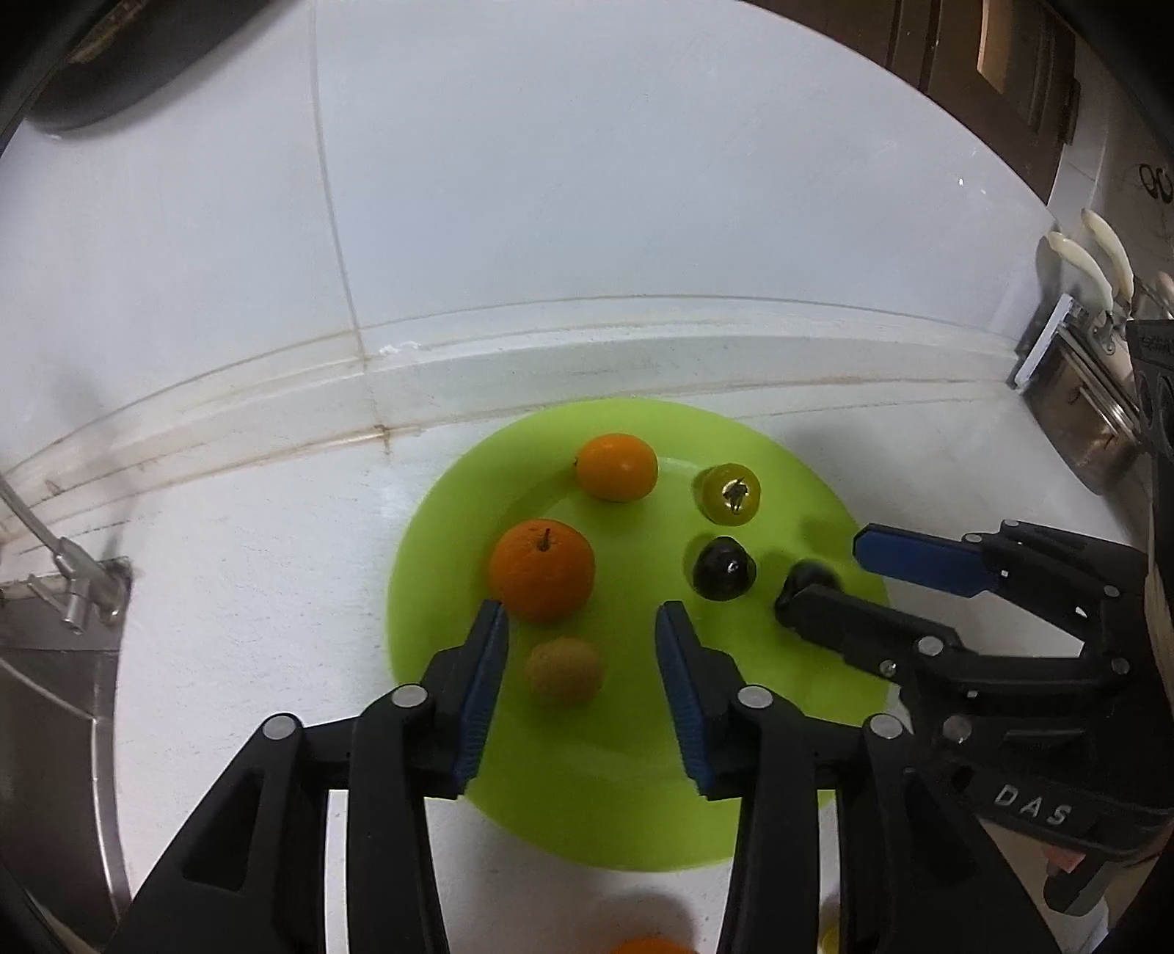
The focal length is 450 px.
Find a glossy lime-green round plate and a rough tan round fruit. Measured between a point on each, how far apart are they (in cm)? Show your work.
Glossy lime-green round plate: at (624, 807), depth ~ 12.6 cm
Rough tan round fruit: at (563, 672), depth ~ 14.6 cm
Gap across the image ~ 5.0 cm
Depth gap = 14.6 - 12.6 = 2.0 cm
Total distance = sqrt(gap across the image**2 + depth gap**2) = sqrt(5.0**2 + 2.0**2) = 5.4 cm
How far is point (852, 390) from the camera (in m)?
0.305
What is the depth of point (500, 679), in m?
0.100
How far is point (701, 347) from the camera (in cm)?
25.6
